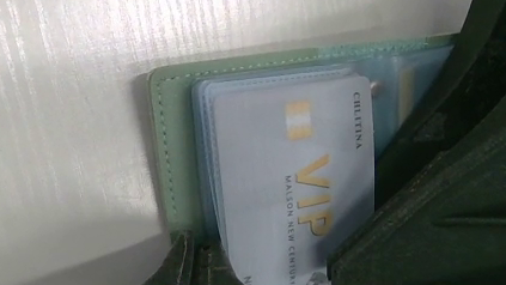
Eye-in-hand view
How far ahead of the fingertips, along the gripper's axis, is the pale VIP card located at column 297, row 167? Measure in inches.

0.5 inches

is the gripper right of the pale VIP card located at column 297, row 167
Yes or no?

no

